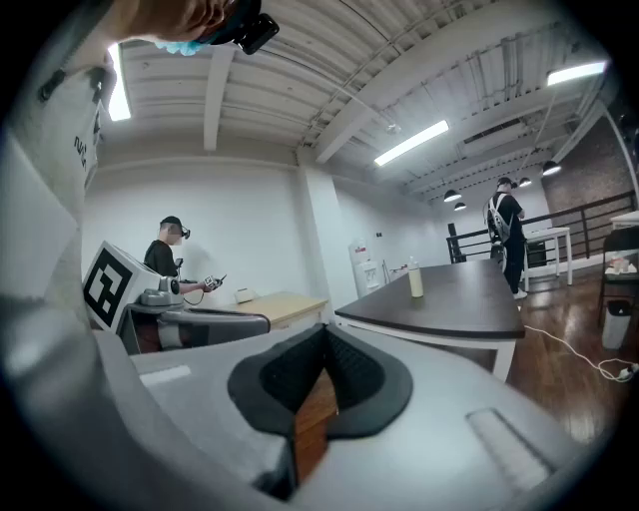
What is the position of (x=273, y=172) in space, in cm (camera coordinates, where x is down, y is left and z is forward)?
(-114.2, 74.7, 195.2)

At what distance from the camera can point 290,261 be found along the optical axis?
1916 millimetres

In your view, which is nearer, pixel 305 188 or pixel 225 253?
pixel 225 253

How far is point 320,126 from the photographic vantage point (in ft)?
5.71

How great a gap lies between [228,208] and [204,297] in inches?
41.13

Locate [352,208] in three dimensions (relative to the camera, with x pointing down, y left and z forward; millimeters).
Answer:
(-822, -525, 2753)

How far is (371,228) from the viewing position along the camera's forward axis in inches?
117.11

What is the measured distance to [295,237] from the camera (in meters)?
2.01

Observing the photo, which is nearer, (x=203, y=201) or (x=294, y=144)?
(x=203, y=201)

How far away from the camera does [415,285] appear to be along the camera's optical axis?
2.171 feet

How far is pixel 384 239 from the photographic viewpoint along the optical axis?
3.17 metres

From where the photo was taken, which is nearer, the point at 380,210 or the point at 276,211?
the point at 276,211

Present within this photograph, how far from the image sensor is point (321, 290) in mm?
2010

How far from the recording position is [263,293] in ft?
5.45

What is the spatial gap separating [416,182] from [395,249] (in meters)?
2.35

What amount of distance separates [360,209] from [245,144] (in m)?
2.26

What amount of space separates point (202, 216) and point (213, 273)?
662mm

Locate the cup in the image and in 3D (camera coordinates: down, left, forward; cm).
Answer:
(414, 280), at (14.3, -43.7, 66.3)
